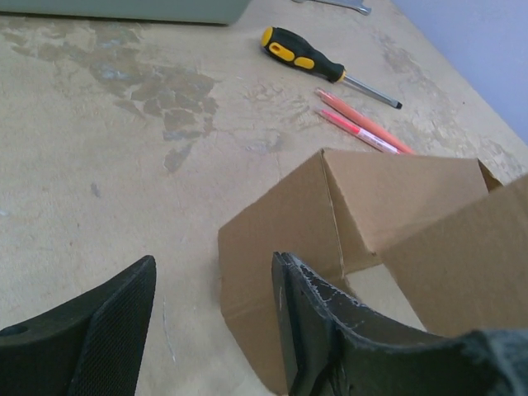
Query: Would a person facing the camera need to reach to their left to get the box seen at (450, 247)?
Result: yes
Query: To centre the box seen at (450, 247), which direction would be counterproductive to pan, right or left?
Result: left
